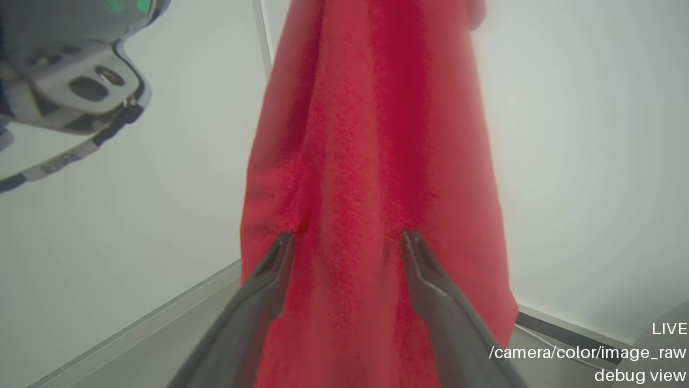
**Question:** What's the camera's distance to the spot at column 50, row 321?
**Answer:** 56.1 centimetres

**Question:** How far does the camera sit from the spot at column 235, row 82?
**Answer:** 72.8 centimetres

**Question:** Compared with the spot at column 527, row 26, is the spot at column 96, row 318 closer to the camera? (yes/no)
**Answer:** no

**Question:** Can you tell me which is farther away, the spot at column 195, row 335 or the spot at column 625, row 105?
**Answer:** the spot at column 195, row 335

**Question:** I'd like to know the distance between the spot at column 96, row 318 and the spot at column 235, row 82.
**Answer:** 70.0 centimetres

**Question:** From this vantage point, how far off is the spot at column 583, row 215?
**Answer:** 48.5 centimetres

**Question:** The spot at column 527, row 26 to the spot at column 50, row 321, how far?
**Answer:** 112.5 centimetres

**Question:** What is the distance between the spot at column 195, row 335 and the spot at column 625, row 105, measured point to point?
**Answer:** 104.0 centimetres

